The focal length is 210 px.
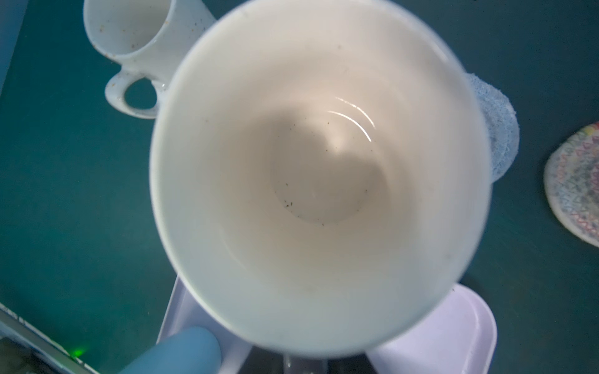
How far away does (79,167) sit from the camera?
0.948ft

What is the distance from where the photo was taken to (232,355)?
23.4cm

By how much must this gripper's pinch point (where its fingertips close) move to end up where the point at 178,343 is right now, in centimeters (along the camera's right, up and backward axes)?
(-12.1, -10.9, -11.5)

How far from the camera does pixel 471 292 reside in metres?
0.194

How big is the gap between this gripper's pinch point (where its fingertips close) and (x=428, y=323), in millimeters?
186

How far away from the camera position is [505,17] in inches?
8.18

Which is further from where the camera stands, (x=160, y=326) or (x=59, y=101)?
(x=59, y=101)

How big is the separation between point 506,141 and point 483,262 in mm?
110

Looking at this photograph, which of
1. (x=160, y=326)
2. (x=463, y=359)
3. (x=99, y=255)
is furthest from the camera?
(x=99, y=255)

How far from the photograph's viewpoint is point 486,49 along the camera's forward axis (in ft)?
0.686

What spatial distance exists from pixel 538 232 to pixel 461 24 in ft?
0.665

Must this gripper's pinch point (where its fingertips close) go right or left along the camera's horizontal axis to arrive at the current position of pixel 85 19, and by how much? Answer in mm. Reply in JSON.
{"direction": "left", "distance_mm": 172}

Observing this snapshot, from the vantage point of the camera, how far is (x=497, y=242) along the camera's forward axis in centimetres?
19.8

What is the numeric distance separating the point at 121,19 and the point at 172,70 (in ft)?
0.203

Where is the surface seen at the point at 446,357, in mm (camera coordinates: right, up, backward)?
(138, -163, -198)

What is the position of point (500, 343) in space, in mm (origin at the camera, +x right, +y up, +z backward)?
(184, -147, -193)

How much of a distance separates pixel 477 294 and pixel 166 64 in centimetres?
34.5

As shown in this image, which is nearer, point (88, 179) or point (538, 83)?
point (538, 83)

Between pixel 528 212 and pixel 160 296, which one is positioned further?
pixel 160 296

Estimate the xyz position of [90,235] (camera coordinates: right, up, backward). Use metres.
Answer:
(-0.280, -0.078, -0.279)

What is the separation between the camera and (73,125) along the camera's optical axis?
0.968ft

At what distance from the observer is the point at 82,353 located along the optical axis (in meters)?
0.271

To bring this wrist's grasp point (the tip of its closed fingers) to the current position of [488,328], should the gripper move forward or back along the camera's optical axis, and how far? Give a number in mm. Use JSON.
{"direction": "forward", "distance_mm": 93}

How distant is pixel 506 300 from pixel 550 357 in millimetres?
53

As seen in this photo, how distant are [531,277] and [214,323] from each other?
1.050ft

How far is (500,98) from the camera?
0.202 m

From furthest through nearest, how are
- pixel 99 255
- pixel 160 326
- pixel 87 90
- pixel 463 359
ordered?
pixel 87 90
pixel 99 255
pixel 160 326
pixel 463 359
